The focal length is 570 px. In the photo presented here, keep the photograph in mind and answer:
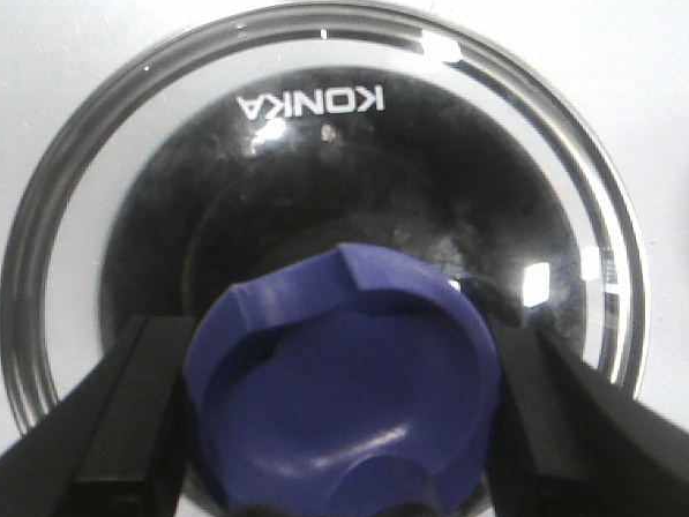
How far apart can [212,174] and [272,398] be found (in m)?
0.119

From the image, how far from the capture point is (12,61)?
0.869ft

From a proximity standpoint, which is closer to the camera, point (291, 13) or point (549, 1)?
point (291, 13)

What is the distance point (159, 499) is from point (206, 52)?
0.161 metres

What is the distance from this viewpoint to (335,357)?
0.097 meters

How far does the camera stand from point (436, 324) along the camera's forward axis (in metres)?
0.096

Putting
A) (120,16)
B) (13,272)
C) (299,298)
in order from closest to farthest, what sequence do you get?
(299,298), (13,272), (120,16)

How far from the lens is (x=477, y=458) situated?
9.9 cm

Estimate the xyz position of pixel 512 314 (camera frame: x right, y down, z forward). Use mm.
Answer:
(61, 20, 207)

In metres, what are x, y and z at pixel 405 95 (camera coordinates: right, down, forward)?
(0.022, -0.058, 0.201)

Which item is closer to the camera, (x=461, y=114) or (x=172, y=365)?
(x=172, y=365)

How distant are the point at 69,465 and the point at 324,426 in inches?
1.57

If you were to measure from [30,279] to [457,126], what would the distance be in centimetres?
15.5

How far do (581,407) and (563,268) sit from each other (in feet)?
0.421

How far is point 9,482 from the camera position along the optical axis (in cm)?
7.0

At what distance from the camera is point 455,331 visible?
3.76 inches

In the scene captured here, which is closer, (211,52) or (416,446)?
(416,446)

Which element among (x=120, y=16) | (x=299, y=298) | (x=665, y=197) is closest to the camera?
(x=299, y=298)

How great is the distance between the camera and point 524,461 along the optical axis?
0.085 meters

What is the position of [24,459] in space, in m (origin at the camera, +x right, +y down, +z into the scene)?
(-0.041, 0.026, 0.074)

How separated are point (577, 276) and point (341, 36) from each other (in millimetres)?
122

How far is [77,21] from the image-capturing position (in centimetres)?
26.4

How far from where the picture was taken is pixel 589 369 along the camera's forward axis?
0.314 feet
